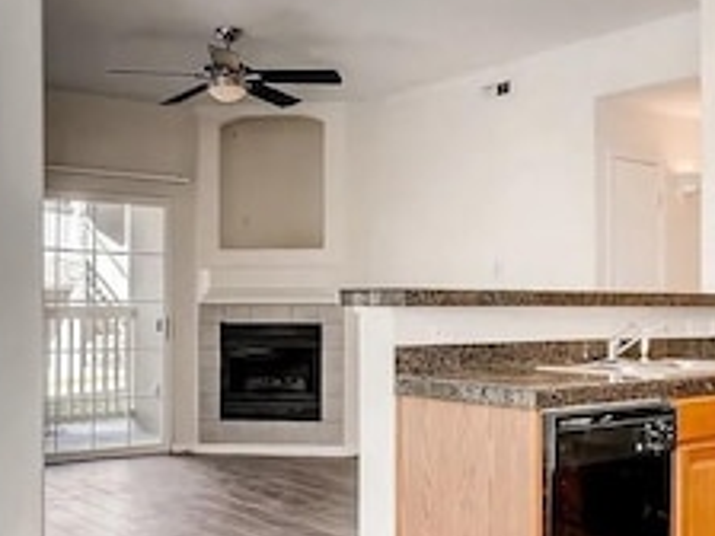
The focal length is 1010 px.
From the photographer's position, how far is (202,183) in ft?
27.1

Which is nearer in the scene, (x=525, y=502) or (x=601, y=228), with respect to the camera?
(x=525, y=502)

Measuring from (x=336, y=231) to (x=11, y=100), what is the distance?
5.69 meters

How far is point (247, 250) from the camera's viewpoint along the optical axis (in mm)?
8370

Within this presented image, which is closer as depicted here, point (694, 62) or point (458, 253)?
point (694, 62)

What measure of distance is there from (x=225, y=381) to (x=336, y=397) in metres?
0.92

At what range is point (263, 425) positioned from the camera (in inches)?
323

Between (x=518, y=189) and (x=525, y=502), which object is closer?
(x=525, y=502)

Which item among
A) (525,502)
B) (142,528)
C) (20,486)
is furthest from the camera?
(142,528)

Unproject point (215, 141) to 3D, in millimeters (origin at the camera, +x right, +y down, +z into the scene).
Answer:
(-1178, -1055, 8296)

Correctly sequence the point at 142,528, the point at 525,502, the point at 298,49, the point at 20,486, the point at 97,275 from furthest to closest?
the point at 97,275 → the point at 298,49 → the point at 142,528 → the point at 525,502 → the point at 20,486

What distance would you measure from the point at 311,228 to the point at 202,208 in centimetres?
93

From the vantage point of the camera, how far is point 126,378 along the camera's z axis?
823cm

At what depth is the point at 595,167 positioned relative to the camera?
244 inches

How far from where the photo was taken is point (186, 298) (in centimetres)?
827

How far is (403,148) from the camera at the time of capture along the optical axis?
7.80 metres

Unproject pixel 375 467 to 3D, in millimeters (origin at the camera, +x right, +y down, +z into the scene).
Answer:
(62, 699, 3615)

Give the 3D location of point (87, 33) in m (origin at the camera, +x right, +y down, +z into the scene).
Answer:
(-1.64, -1.43, 6.03)

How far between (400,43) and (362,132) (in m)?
1.83

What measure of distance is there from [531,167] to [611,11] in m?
1.36

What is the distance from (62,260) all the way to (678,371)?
542 cm

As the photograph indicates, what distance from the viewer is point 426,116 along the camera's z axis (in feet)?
24.9

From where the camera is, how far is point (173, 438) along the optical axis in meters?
8.22
